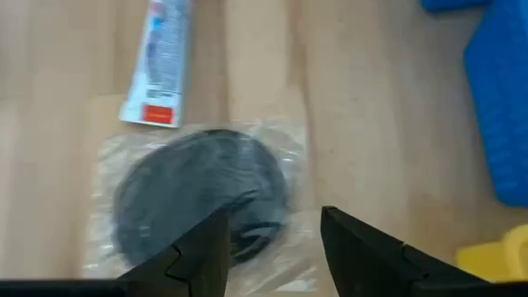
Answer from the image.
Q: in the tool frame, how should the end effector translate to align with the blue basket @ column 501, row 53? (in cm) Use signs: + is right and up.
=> +9.9, +5.7
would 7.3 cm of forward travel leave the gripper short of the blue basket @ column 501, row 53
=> no
